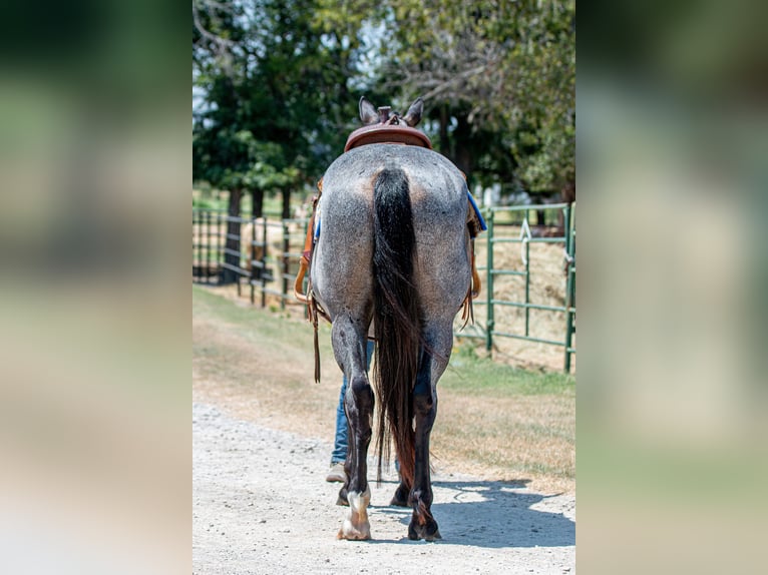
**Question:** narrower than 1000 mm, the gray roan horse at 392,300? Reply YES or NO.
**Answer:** YES

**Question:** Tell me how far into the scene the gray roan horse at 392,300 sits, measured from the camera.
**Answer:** 4.539 m

